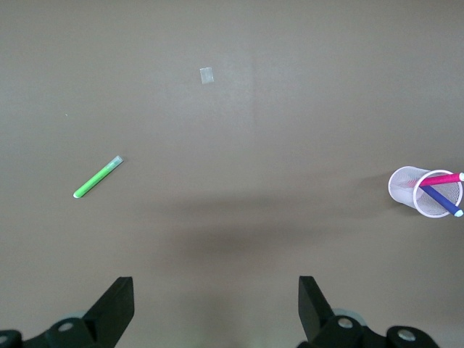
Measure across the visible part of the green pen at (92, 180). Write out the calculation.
True span: about 13.7 cm
Endpoints: (74, 197), (120, 157)
Apparent span = sqrt((120 - 74)^2 + (197 - 157)^2) = 61 px
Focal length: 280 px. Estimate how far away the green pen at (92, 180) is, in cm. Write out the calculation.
Distance = focal length * true span / apparent span = 280 * 13.7 / 61 = 62.9 cm
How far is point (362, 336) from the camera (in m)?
0.10
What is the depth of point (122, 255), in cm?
63.6
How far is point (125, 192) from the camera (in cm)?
61.4
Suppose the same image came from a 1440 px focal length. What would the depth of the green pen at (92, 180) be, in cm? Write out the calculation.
Distance = focal length * true span / apparent span = 1440 * 13.7 / 61 = 323.4 cm
